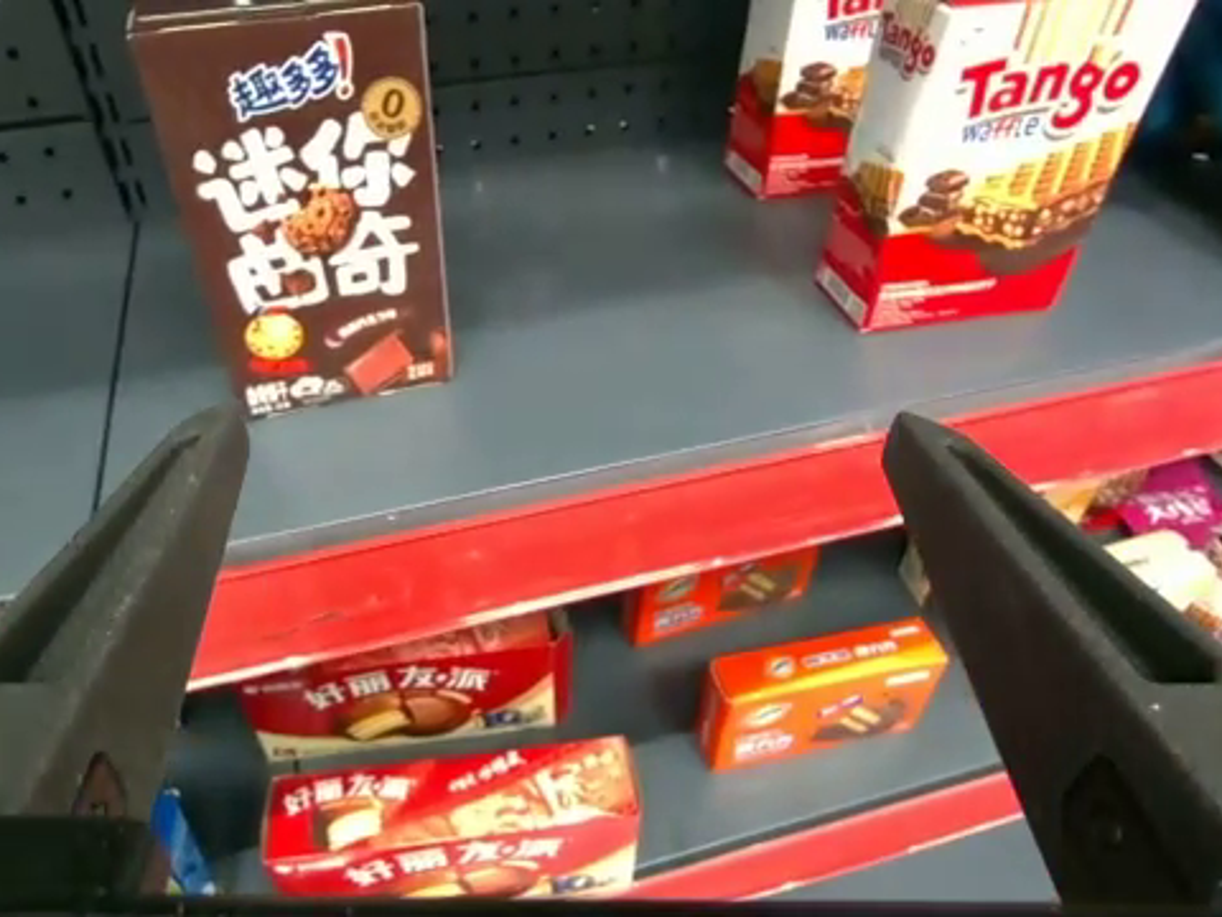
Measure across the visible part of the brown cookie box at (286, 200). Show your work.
Physical size ~ 7.8 cm
Edge pixels: (182, 210), (435, 188)
Apparent size = sqrt((435 - 182)**2 + (210 - 188)**2) = 254 px
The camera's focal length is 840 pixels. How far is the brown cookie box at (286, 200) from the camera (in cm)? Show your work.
Distance = focal length * physical size / apparent size = 840 * 7.8 / 254 = 25.8 cm
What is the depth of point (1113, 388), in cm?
30.0
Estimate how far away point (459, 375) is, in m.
0.311
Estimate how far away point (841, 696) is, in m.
0.525
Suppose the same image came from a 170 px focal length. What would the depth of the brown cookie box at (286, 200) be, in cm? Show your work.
Distance = focal length * physical size / apparent size = 170 * 7.8 / 254 = 5.2 cm
